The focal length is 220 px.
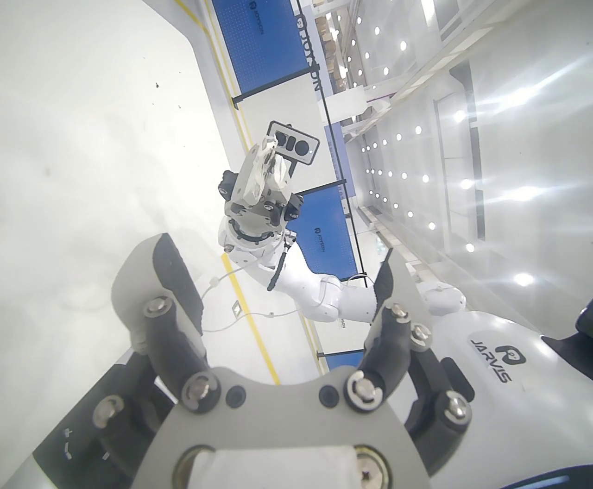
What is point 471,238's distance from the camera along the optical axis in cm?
461.9

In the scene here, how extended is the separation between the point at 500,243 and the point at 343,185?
10.997 ft

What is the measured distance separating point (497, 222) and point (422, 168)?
2.44m

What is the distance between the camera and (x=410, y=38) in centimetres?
424.0

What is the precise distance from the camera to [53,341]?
205mm

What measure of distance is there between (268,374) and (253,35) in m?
3.86

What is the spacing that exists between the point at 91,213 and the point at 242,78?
3305mm

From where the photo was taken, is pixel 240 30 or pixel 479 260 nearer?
pixel 240 30

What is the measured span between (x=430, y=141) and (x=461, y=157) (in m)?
1.02

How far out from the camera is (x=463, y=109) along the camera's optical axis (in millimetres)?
3916

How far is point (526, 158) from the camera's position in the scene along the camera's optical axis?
296.7cm

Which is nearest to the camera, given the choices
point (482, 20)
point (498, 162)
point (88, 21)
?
point (88, 21)

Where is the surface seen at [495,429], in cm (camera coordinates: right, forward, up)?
(24.9, 23.6, -22.2)

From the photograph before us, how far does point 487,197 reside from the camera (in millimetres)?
3959

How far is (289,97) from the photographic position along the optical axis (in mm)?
2792

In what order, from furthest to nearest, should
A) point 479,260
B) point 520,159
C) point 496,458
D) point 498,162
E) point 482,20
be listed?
1. point 479,260
2. point 498,162
3. point 520,159
4. point 482,20
5. point 496,458

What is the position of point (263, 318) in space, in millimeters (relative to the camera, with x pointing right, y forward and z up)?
(-250, 2370, -790)

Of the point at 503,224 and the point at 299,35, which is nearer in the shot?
the point at 299,35

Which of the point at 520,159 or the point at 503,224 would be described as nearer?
the point at 520,159

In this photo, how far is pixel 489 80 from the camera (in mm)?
3052

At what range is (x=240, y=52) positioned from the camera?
8.746 ft

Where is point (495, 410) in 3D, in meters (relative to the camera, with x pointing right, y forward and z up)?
(0.255, 0.245, -0.204)

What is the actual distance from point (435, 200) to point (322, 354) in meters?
4.62
